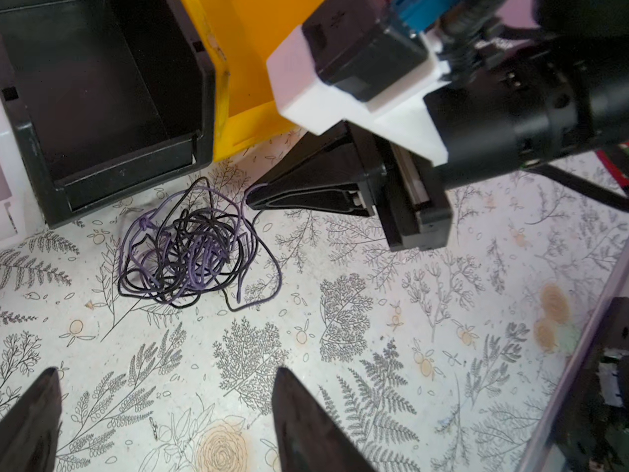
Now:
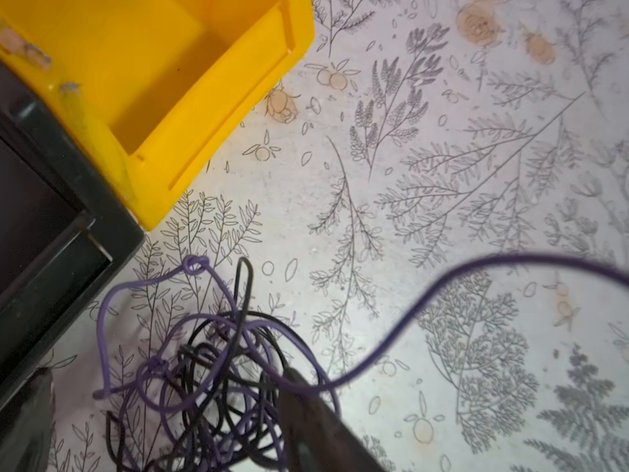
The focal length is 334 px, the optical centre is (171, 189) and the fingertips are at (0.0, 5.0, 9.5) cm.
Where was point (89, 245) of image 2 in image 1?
[191, 149]
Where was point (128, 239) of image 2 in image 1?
[206, 157]
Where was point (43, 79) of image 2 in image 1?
[219, 65]
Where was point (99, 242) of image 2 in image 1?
[197, 149]
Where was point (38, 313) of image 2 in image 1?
[155, 163]
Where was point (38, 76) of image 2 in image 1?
[218, 63]
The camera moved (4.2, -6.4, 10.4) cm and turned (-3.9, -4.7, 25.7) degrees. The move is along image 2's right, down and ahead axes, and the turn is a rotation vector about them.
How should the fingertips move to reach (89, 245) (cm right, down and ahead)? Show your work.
Same point in image 1: (191, 149)
Lens distortion: small
Corrected for the turn = (191, 149) rotated by (3.9, 4.7, -25.7) degrees = (193, 115)
Parallax in y = 115 − 245 = -130 px
Pixels from centre = 115 − 189 = -74 px
Depth = (focal length × move down − pixels from centre × move ahead) / parallax = (334 × (-6.4) − (-74) × 10.4) / (-130) = (-2137.6 − (-769.6)) / (-130) = -1368 / (-130) = 10.5 cm
Right of the camera ≈ -2.6 cm
Down from the camera ≈ 1.6 cm
Offset = (right, down, depth) − fingertips = (-2.6, 1.6, 10.5) − (0.0, 5.0, 9.5) = (-2.6, -3.4, 1.0) cm
Between the fingers? no
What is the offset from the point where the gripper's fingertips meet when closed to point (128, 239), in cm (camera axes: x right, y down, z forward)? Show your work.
Same point in image 1: (206, 157)
Lens distortion: small
Corrected for the turn = (206, 157) rotated by (3.9, 4.7, -25.7) degrees = (211, 116)
Parallax in y = 116 − 239 = -123 px
Pixels from centre = 116 − 189 = -73 px
Depth = (focal length × move down − pixels from centre × move ahead) / parallax = (334 × (-6.4) − (-73) × 10.4) / (-123) = (-2137.6 − (-759.2)) / (-123) = -1378.4 / (-123) = 11.2 cm
Right of the camera = (x − centre x) × depth / focal length = (128 − 171) × 11.2 / 334 = -1.4 cm
Down from the camera = (y − centre y) × depth / focal length = (239 − 189) × 11.2 / 334 = 1.7 cm
Offset = (right, down, depth) − fingertips = (-1.4, 1.7, 11.2) − (0.0, 5.0, 9.5) = (-1.4, -3.3, 1.7) cm
Between the fingers? no
